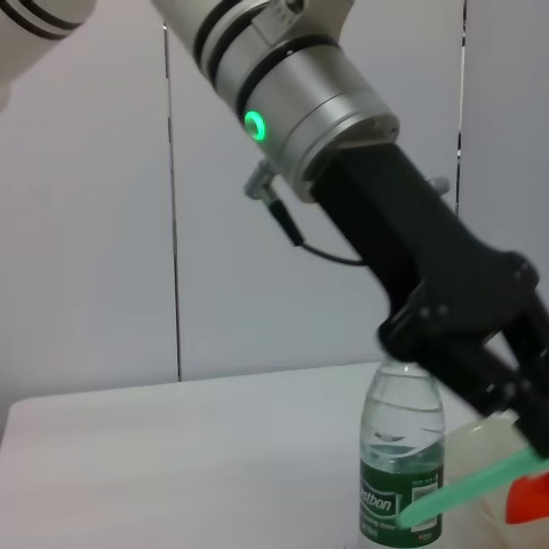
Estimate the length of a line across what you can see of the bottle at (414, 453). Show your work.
Physical size ~ 5.7 cm
Edges: (360, 453), (444, 454)
Apparent size = sqrt((444 - 360)**2 + (454 - 453)**2) = 84 px
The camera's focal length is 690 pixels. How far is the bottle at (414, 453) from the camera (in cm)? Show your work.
Distance = focal length * physical size / apparent size = 690 * 5.7 / 84 = 46.8 cm
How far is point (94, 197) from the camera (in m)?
0.84
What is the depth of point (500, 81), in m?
0.90
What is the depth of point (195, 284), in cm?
90.6
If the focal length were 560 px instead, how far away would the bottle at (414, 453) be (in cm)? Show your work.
Distance = focal length * physical size / apparent size = 560 * 5.7 / 84 = 38.0 cm
